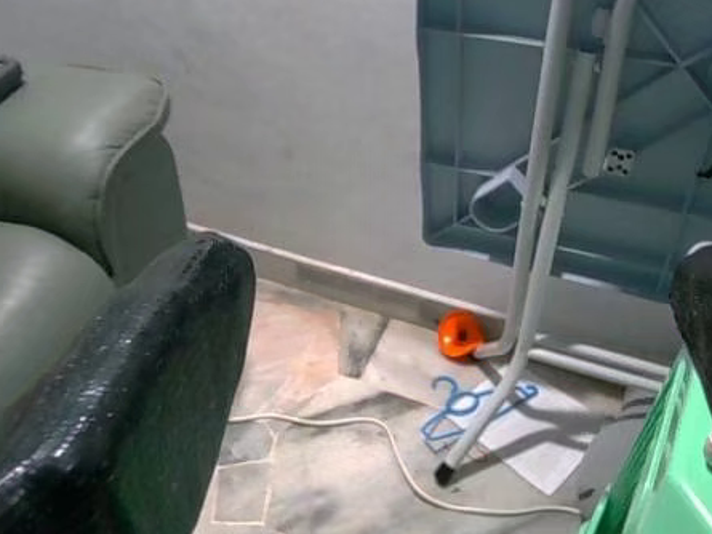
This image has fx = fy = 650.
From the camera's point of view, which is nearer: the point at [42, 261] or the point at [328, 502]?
The point at [42, 261]
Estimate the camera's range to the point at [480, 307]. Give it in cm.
~130.7 centimeters
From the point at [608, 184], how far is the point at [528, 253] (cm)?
~15.2 centimeters
